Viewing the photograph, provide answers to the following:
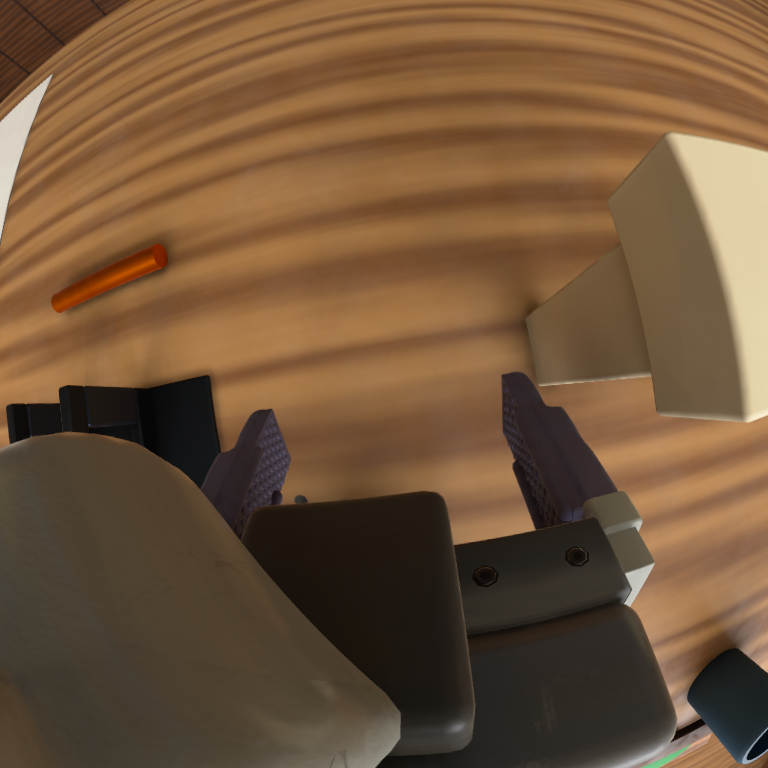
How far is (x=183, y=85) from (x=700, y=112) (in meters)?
0.46

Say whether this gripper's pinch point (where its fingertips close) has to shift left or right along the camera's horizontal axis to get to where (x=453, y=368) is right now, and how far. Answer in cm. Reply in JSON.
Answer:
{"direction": "right", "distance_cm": 3.6}

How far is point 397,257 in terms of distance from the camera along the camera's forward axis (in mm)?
211

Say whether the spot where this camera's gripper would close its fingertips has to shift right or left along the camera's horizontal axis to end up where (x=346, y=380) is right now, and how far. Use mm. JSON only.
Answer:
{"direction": "left", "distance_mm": 23}

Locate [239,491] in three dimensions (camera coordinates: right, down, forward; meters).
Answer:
(-0.045, 0.034, 0.111)

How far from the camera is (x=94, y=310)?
0.23m

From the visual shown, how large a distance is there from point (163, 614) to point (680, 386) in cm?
9.6

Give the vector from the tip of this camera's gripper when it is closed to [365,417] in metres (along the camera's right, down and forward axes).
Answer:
(-0.012, 0.003, 0.052)

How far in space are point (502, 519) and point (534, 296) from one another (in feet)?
0.42

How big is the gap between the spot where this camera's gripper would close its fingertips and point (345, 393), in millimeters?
59

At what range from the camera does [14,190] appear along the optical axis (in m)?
0.26

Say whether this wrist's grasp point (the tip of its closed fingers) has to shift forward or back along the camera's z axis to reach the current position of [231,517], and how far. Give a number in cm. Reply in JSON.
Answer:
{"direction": "back", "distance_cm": 5.6}

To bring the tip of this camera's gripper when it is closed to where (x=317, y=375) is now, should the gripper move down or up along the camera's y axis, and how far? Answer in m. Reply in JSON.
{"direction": "up", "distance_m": 0.020}

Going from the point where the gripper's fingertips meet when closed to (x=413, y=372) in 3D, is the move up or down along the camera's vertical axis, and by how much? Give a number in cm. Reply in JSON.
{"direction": "up", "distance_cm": 2.1}

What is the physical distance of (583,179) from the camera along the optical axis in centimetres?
20.0

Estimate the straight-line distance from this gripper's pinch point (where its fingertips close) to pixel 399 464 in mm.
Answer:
58

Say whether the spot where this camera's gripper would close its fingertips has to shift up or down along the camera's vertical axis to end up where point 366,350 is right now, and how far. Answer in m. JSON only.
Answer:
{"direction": "up", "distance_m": 0.034}

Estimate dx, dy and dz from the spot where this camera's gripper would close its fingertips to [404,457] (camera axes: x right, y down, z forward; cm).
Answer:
(0.9, 2.5, 4.9)

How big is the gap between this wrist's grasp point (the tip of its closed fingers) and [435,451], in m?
0.06

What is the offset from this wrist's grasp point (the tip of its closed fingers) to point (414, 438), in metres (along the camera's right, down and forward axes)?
(0.014, 0.015, 0.049)
